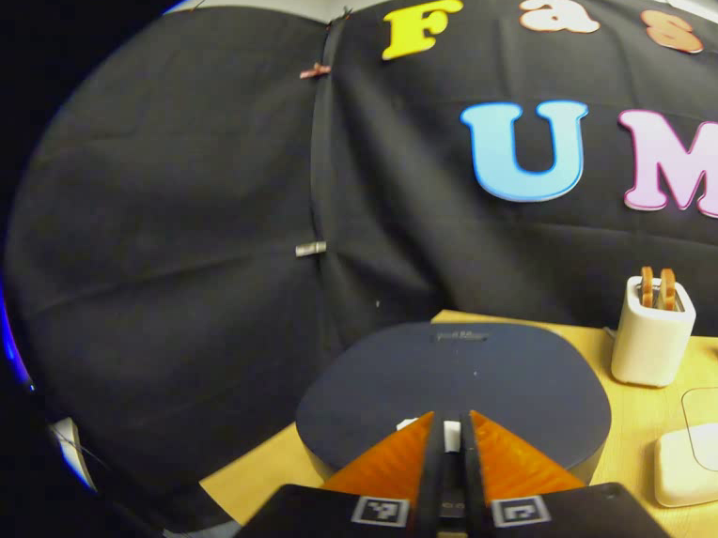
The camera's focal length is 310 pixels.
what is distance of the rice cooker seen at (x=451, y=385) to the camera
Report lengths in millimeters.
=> Approximately 189 mm
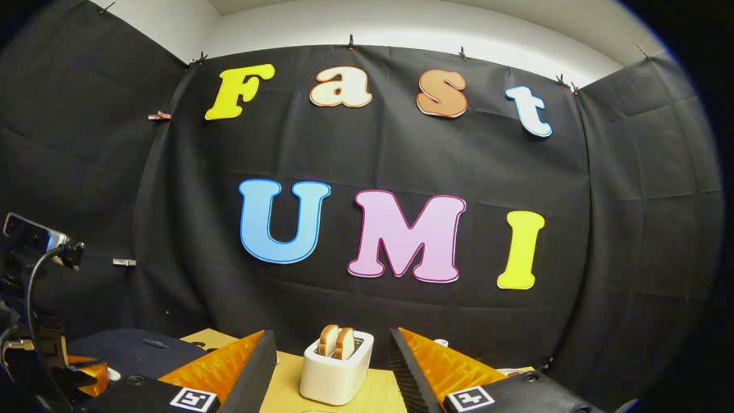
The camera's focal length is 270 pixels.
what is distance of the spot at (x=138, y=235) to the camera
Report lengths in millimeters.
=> Approximately 685 mm
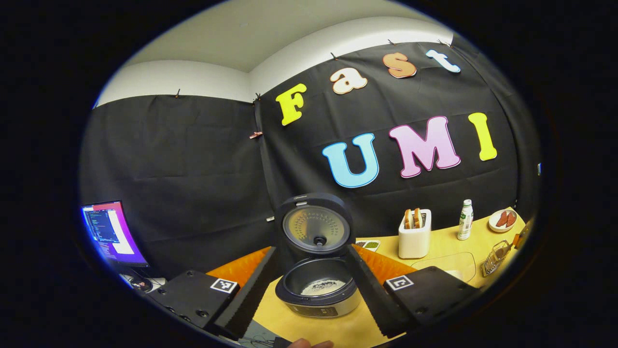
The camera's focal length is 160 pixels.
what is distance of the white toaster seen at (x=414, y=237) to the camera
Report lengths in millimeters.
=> Approximately 411 mm
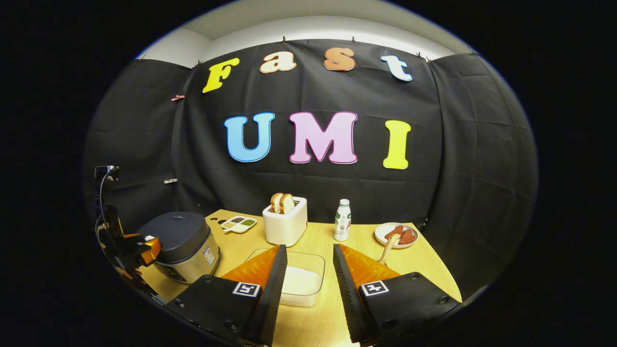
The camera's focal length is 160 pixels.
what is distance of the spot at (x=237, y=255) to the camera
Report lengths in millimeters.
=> Approximately 464 mm
